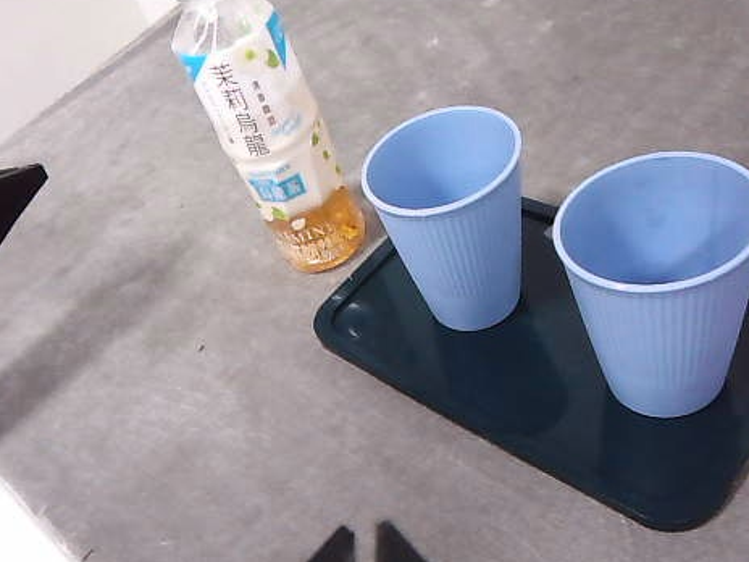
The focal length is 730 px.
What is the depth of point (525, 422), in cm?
38.6
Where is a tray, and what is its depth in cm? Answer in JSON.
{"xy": [522, 383], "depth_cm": 40.1}
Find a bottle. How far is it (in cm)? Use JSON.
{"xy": [231, 46], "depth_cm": 39.7}
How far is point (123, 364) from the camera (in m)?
0.520
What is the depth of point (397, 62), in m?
0.649
